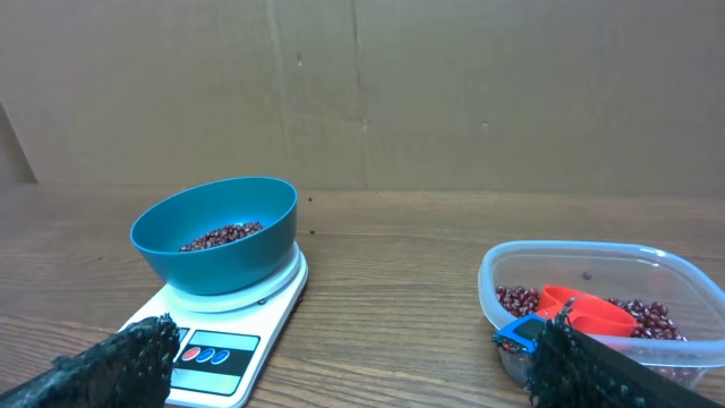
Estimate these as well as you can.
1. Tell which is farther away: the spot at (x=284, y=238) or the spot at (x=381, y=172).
The spot at (x=381, y=172)
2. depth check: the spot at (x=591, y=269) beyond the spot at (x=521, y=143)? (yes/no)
No
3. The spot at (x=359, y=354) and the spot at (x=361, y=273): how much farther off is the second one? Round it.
11 centimeters
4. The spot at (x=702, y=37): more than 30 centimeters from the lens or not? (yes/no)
Yes
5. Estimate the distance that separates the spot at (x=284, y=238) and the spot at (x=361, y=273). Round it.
11 centimeters
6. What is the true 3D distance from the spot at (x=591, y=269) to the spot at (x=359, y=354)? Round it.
21 centimeters
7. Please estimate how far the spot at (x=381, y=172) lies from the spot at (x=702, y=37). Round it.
46 centimeters
